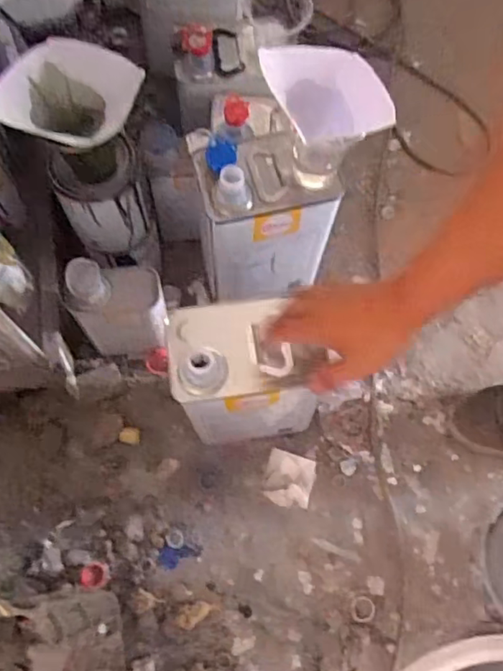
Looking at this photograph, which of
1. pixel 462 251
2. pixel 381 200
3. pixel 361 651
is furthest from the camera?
pixel 381 200

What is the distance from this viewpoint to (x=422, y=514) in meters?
0.765

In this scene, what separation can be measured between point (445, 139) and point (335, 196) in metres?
0.557

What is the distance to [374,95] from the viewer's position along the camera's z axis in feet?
1.948

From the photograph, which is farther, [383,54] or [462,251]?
[383,54]

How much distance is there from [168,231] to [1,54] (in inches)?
13.01

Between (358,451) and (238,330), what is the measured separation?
0.302 meters

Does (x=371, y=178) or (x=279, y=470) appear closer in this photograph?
(x=279, y=470)

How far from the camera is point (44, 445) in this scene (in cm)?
78.8

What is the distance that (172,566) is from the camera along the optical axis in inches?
29.03

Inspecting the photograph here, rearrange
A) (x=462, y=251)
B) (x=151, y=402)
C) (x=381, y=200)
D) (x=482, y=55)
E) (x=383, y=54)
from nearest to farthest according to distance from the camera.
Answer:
1. (x=462, y=251)
2. (x=151, y=402)
3. (x=381, y=200)
4. (x=383, y=54)
5. (x=482, y=55)

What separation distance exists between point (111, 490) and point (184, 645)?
221 millimetres

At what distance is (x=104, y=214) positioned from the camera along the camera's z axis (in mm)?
675

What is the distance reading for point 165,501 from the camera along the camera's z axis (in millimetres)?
770

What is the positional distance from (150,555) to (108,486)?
111mm

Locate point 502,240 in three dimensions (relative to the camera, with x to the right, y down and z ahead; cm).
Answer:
(16.7, -6.2, 37.3)

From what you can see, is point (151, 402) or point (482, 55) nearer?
point (151, 402)

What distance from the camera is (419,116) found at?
107.6cm

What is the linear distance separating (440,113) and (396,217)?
0.934ft

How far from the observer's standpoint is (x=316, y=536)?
29.49 inches

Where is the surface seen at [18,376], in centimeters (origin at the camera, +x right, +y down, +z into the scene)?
(-31.1, 5.6, 74.3)

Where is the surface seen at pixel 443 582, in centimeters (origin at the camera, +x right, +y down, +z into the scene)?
(25.6, 33.0, 73.3)

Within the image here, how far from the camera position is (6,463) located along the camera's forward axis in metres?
0.783
